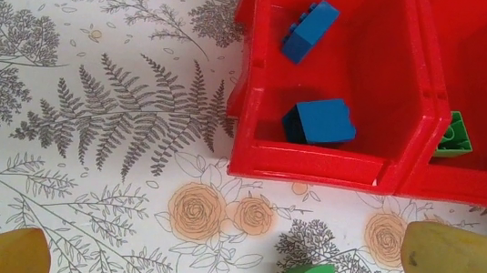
Should someone behind the camera, looking the same way, grab the green block seen at (454, 144) with their left or right hand if they want to reach across their body? Format: JSON
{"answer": "left"}
If the green block seen at (454, 144) and the blue brick seen at (315, 24) were accidentally swapped, on which side of the blue brick seen at (315, 24) would the green block seen at (454, 144) then be, right or left? Format: JSON
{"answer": "left"}
Cropping slivers off the image's upper edge, which object is lost sooner, the green block seen at (454, 144) or the blue brick seen at (315, 24)? Format: JSON
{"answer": "the blue brick"}
To get closer to the blue brick seen at (315, 24), which way should the gripper slide sideways in the camera's view, right or left? Format: JSON
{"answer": "right"}
